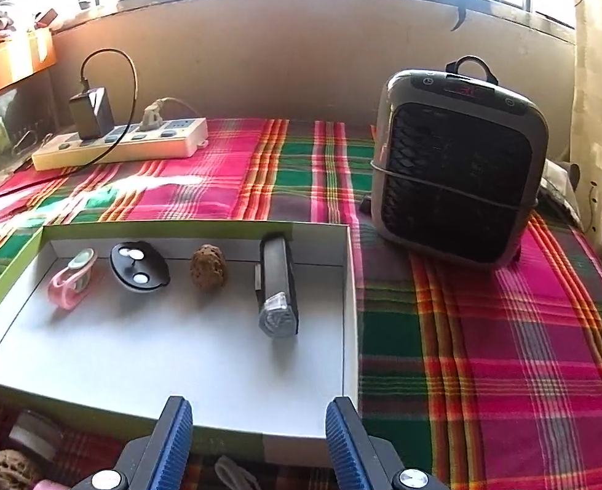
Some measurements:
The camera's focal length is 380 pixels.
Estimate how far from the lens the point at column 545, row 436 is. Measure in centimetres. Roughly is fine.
16 cm

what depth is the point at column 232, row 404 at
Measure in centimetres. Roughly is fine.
18 cm

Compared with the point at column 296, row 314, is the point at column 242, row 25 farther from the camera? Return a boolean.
True

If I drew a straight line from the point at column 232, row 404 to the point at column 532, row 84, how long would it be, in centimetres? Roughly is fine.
60 cm

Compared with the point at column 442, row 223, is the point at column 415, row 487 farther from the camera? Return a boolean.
False

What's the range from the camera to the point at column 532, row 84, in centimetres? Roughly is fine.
47 cm

